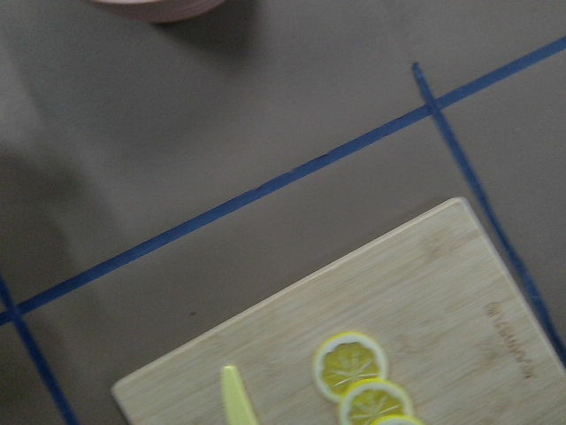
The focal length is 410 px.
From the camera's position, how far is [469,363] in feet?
1.089

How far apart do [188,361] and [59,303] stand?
12.3 centimetres

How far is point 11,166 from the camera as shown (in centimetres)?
35.4

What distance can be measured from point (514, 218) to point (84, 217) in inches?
14.37

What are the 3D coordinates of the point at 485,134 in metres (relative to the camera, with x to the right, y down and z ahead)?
(0.171, -0.068, 0.348)

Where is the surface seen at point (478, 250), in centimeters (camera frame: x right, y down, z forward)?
(15.7, 2.8, 33.2)

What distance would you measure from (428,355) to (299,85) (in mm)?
248

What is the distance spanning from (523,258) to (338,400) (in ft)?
0.636

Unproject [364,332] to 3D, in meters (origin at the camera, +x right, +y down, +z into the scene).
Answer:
(0.066, 0.095, 0.333)

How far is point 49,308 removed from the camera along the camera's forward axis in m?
0.351

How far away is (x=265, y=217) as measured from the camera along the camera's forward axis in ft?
1.149

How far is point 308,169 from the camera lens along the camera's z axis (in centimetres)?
35.2

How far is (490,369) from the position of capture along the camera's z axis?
0.332 metres

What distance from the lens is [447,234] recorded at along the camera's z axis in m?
0.333

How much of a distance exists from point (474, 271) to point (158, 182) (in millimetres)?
272

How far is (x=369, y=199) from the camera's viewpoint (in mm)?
349

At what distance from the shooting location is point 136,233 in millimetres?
352

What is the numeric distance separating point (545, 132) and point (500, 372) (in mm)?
203
